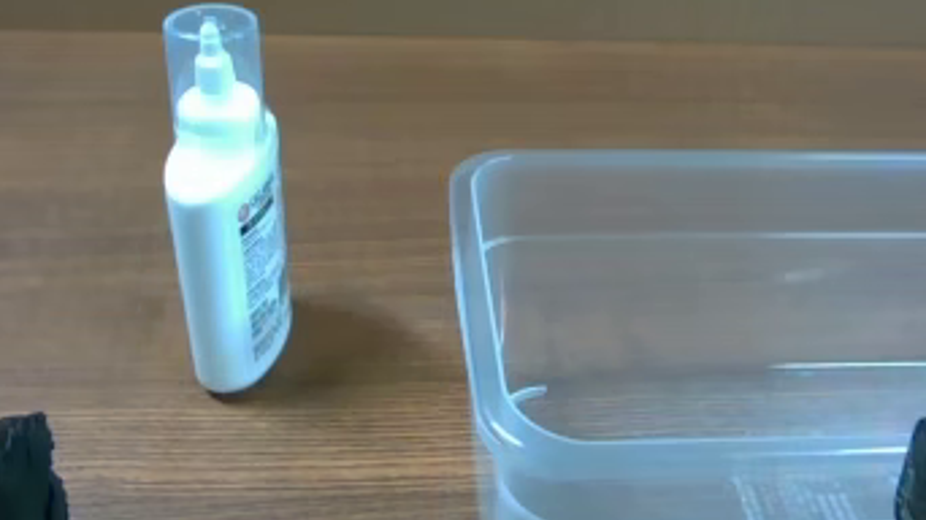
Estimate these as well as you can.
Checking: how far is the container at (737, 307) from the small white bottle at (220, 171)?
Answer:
20 cm
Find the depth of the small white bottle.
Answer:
28 cm
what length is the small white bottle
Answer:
14 cm
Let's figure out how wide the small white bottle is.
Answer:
4 cm
